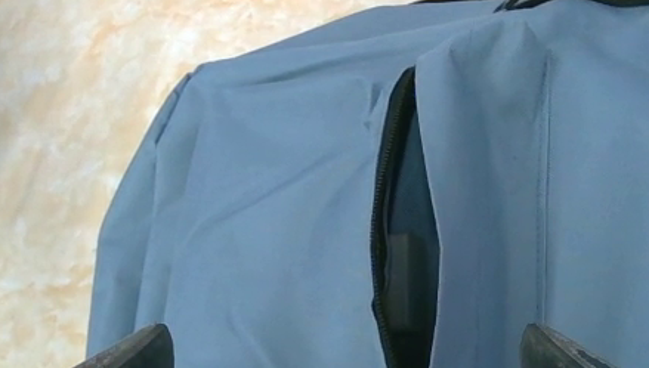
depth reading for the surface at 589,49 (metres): 0.28
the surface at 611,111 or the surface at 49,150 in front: surface at 611,111
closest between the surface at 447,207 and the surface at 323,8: surface at 447,207
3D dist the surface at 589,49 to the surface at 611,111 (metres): 0.03
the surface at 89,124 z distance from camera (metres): 0.52
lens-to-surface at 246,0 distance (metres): 0.52
